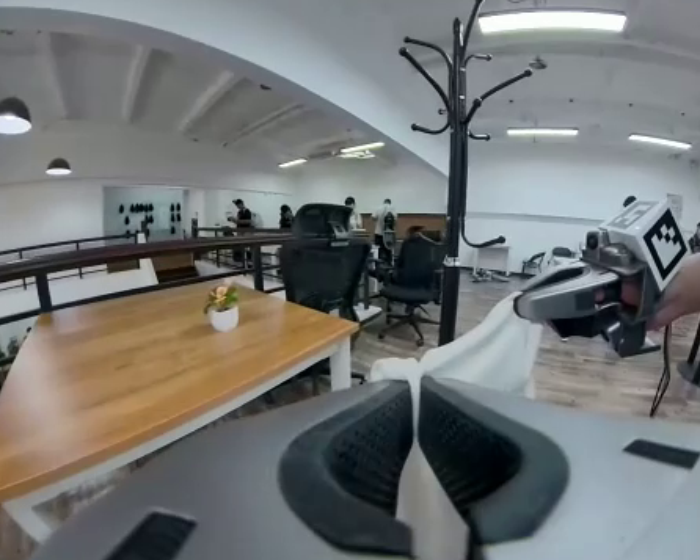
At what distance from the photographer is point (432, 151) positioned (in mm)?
3451

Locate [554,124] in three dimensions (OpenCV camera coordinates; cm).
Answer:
(375.4, -301.9, 287.8)

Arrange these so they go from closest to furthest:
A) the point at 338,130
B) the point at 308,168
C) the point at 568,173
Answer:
the point at 568,173
the point at 338,130
the point at 308,168

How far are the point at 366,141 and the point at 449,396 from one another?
5817mm

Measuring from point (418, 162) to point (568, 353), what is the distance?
336.4 centimetres

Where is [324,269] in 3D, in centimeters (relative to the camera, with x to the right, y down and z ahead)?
(-12.7, -5.3, 116.9)

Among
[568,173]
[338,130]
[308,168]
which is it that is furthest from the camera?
[308,168]

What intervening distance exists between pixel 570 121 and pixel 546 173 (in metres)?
1.17

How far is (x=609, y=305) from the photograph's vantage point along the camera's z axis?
5.66 inches

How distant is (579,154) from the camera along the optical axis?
294.5 cm

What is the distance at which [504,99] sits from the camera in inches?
108.29

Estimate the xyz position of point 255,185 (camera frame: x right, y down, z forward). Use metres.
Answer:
(-2.586, -2.431, 6.034)

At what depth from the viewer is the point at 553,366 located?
1.43 metres

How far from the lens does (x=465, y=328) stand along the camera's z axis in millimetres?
2309

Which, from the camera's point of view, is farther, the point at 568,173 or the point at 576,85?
the point at 568,173

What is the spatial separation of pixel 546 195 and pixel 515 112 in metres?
1.85

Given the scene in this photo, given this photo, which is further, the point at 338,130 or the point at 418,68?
the point at 338,130

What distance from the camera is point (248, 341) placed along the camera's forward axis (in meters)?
0.68

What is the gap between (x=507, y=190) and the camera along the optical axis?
411.5 cm

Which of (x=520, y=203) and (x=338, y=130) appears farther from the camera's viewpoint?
(x=338, y=130)

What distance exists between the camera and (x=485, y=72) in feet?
7.46

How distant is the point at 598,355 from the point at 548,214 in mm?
3596

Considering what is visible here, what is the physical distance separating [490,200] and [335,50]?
428.7 centimetres
